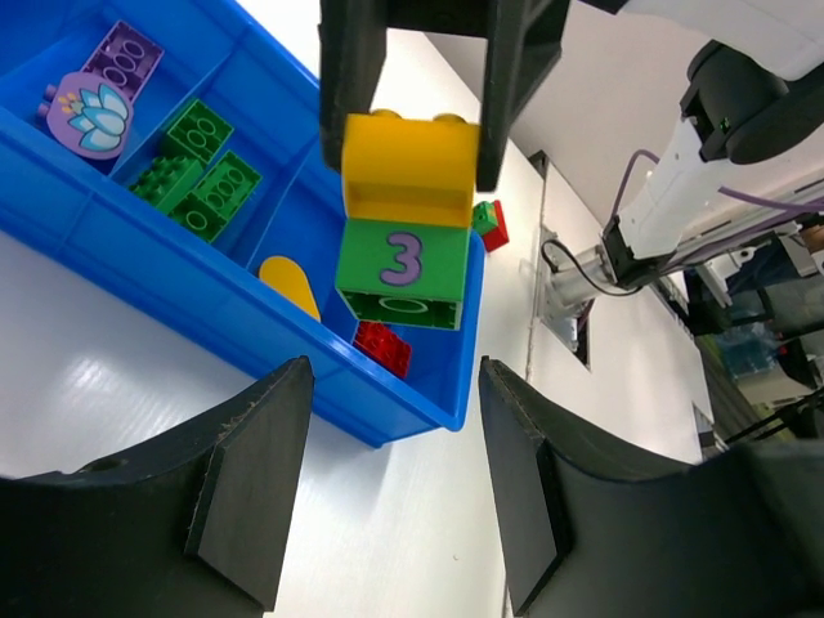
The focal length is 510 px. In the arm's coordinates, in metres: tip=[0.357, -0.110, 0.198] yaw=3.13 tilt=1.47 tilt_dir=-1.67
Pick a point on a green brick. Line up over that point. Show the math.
Green brick: pixel (428, 301)
Spot straight below the gripper: (167, 490)
Offset right in the image ≈ -0.008 m (as if seen from straight overhead; perspective puts the point's pixel right of the landing spot)
Offset up in the image ≈ 0.009 m
Image right, in the arm's axes = (cos(yaw), sin(yaw)) = (cos(3.13), sin(3.13)) = (-1.000, 0.012)
Image up, in the arm's axes = (-sin(yaw), cos(yaw)) = (-0.012, -1.000)
Move = offset right × image right + offset up × image up = -0.008 × (-1.000, 0.012) + 0.009 × (-0.012, -1.000) = (0.008, -0.009) m
New position = tip + move = (0.357, -0.110) + (0.008, -0.009) = (0.365, -0.119) m
Length of the move = √(0.008² + (-0.009)²) = 0.012 m
Lined up to begin with (within 0.02 m)? 0.012 < 0.02, so yes
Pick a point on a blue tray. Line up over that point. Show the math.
Blue tray: pixel (72, 211)
Spot straight below the gripper: (167, 490)
Offset right in the image ≈ -0.091 m
Offset up in the image ≈ 0.110 m
Image right, in the arm's axes = (cos(yaw), sin(yaw)) = (cos(3.13), sin(3.13)) = (-1.000, 0.012)
Image up, in the arm's axes = (-sin(yaw), cos(yaw)) = (-0.012, -1.000)
Move = offset right × image right + offset up × image up = -0.091 × (-1.000, 0.012) + 0.110 × (-0.012, -1.000) = (0.090, -0.111) m
New position = tip + move = (0.357, -0.110) + (0.090, -0.111) = (0.447, -0.221) m
Length of the move = √(0.090² + (-0.111)²) = 0.143 m
Lined up to begin with (within 0.02 m)? 0.143 ≥ 0.02, so no
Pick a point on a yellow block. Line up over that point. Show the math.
Yellow block: pixel (407, 170)
Spot straight below the gripper: (167, 490)
Offset right in the image ≈ -0.032 m (as if seen from straight overhead; perspective puts the point's pixel right of the landing spot)
Offset up in the image ≈ 0.025 m
Image right, in the arm's axes = (cos(yaw), sin(yaw)) = (cos(3.13), sin(3.13)) = (-1.000, 0.012)
Image up, in the arm's axes = (-sin(yaw), cos(yaw)) = (-0.012, -1.000)
Move = offset right × image right + offset up × image up = -0.032 × (-1.000, 0.012) + 0.025 × (-0.012, -1.000) = (0.032, -0.025) m
New position = tip + move = (0.357, -0.110) + (0.032, -0.025) = (0.389, -0.135) m
Length of the move = √(0.032² + (-0.025)²) = 0.041 m
Lined up to begin with (within 0.02 m)? 0.041 ≥ 0.02, so no
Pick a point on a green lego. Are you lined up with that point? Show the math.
Green lego: pixel (164, 183)
Spot straight below the gripper: (167, 490)
Offset right in the image ≈ -0.056 m
Offset up in the image ≈ 0.173 m
Image right, in the arm's axes = (cos(yaw), sin(yaw)) = (cos(3.13), sin(3.13)) = (-1.000, 0.012)
Image up, in the arm's axes = (-sin(yaw), cos(yaw)) = (-0.012, -1.000)
Move = offset right × image right + offset up × image up = -0.056 × (-1.000, 0.012) + 0.173 × (-0.012, -1.000) = (0.054, -0.174) m
New position = tip + move = (0.357, -0.110) + (0.054, -0.174) = (0.411, -0.284) m
Length of the move = √(0.054² + (-0.174)²) = 0.182 m
Lined up (within 0.02 m)? 0.182 ≥ 0.02, so no
